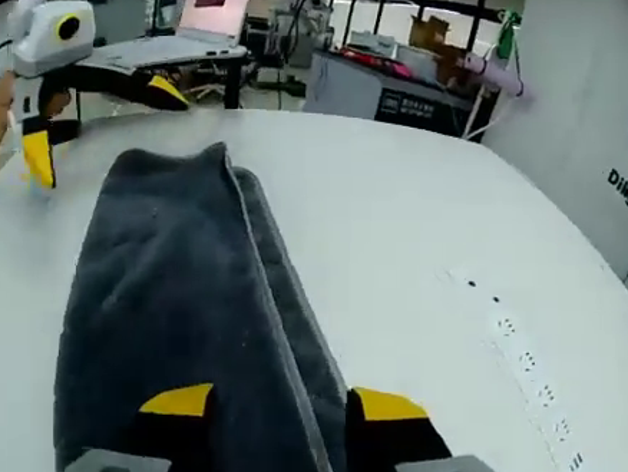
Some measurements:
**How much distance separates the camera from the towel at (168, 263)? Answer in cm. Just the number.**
20

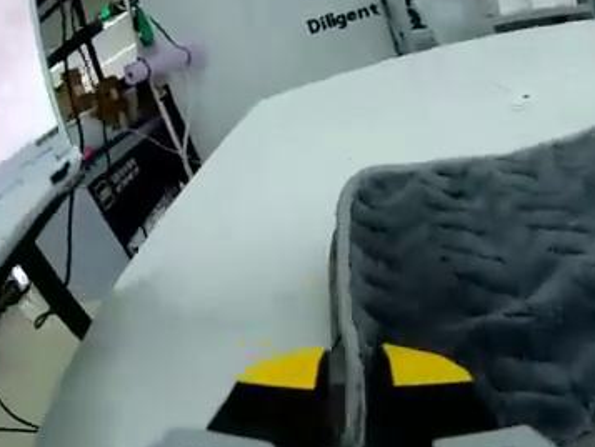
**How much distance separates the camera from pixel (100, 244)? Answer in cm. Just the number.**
176

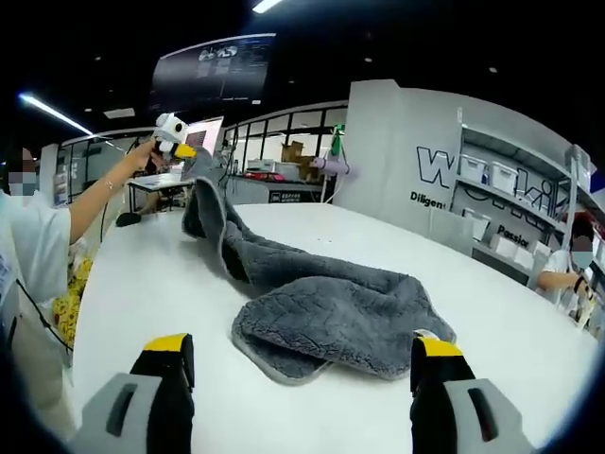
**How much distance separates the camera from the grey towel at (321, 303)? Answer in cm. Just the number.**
23

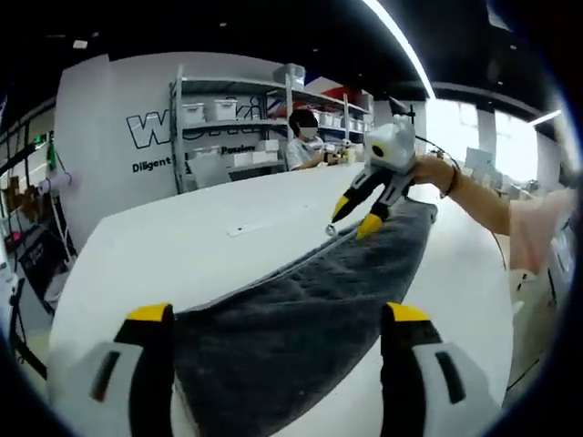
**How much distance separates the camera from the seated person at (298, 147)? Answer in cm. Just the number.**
178

